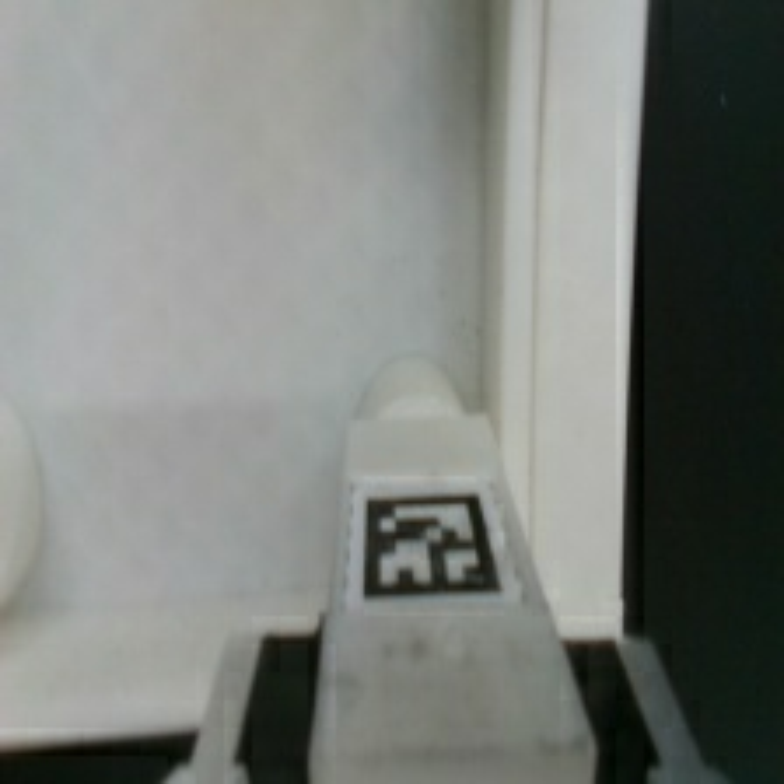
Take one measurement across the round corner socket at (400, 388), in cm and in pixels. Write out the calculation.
True size ≈ 2.1 cm
Edge pixels: (369, 388), (449, 388)
Size in the image = 449 - 369 = 80 px
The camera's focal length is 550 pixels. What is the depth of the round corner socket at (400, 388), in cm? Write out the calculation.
Depth = focal length · true size / size in the image = 550 · 2.1 / 80 = 14.4 cm
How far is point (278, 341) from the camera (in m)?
0.14
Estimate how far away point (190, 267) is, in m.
0.14
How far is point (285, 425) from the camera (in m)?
0.15
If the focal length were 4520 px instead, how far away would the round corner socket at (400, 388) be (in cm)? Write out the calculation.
Depth = focal length · true size / size in the image = 4520 · 2.1 / 80 = 118.7 cm
